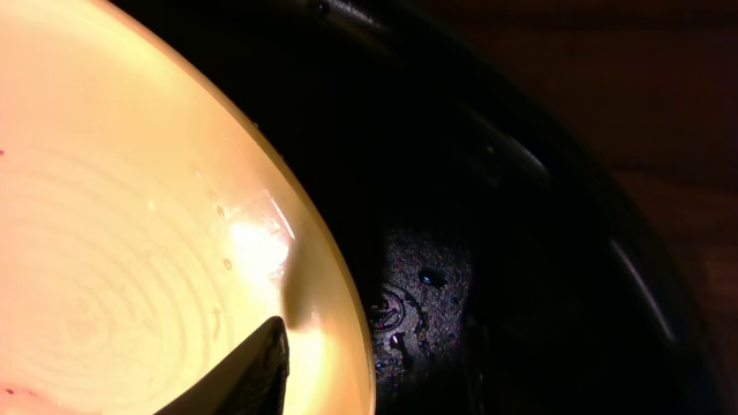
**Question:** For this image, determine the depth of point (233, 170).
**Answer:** Close to 8.7 cm.

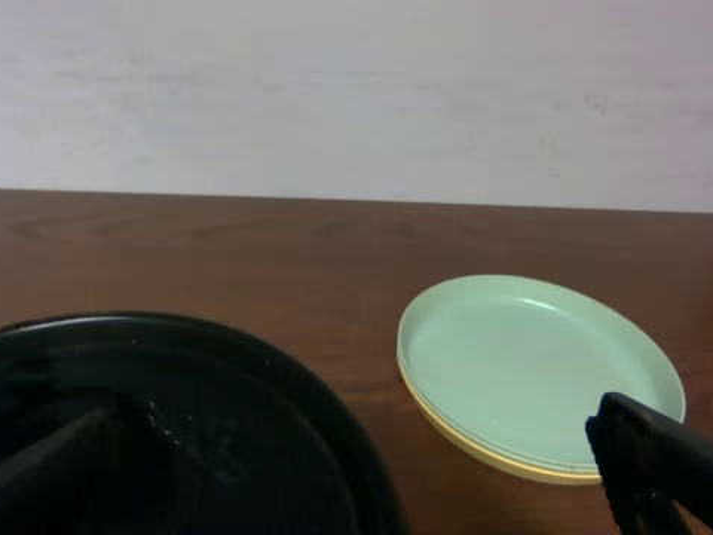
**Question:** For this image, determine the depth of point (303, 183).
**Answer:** Close to 59.0 cm.

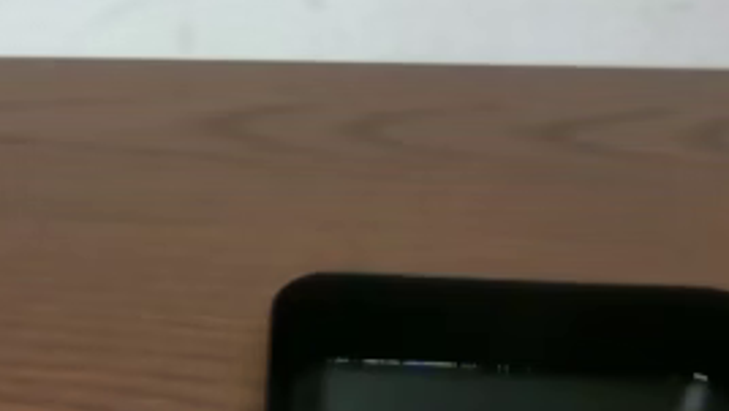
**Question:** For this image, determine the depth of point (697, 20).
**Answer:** Close to 60.9 cm.

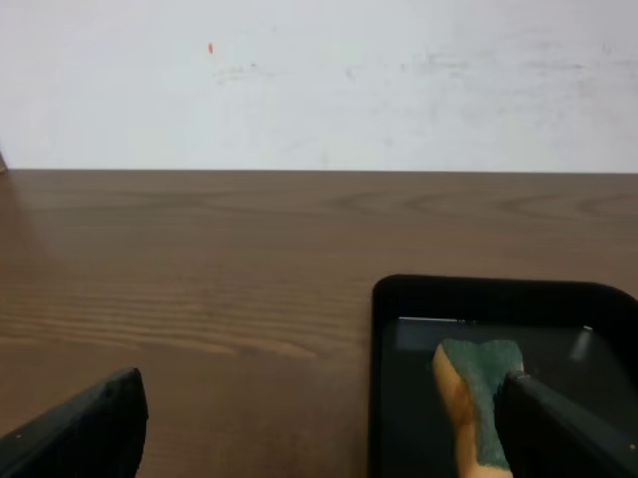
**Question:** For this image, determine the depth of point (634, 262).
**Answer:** Close to 40.7 cm.

